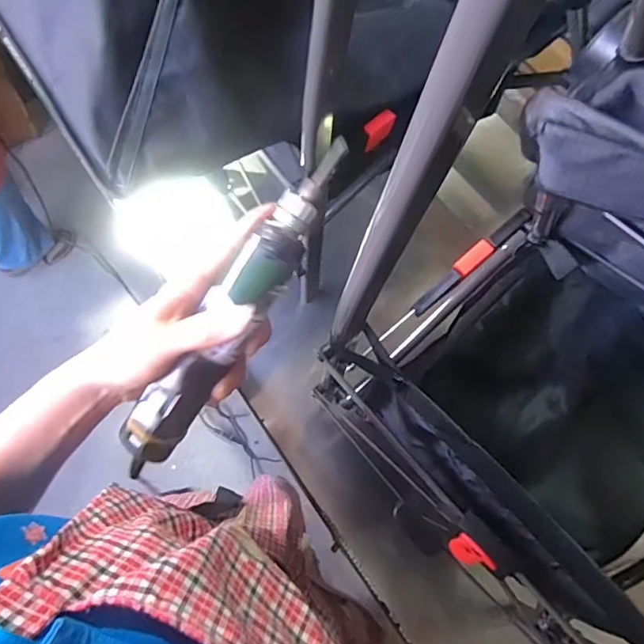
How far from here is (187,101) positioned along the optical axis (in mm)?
403

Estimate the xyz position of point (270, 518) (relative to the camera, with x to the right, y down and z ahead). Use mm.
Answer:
(-58, 207, 546)

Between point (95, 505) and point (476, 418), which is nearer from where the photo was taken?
point (95, 505)

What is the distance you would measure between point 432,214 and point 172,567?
820 mm

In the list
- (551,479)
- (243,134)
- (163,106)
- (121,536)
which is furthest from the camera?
(551,479)

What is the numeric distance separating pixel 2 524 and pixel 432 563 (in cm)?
70.4

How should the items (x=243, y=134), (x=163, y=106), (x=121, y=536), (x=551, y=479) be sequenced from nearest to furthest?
1. (x=121, y=536)
2. (x=163, y=106)
3. (x=243, y=134)
4. (x=551, y=479)

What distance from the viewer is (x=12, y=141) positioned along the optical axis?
52.68 inches

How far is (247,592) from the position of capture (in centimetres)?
29.3

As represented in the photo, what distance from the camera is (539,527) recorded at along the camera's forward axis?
0.41 m

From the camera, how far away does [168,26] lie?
1.286 feet

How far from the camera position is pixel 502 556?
40.0 centimetres

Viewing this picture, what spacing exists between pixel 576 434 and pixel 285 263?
46.1cm

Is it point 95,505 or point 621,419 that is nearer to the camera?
point 95,505

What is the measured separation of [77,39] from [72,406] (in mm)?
297

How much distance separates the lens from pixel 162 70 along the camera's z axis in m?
0.39

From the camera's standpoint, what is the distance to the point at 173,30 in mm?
394

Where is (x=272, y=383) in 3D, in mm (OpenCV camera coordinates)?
(-116, 135, 1144)

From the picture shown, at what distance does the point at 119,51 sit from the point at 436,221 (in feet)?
2.16

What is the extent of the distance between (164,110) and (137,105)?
2.1cm

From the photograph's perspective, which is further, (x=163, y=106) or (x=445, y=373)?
(x=445, y=373)

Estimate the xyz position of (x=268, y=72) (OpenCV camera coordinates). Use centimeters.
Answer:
(-5.0, -22.0, 45.6)

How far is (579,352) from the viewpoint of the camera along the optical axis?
2.127ft
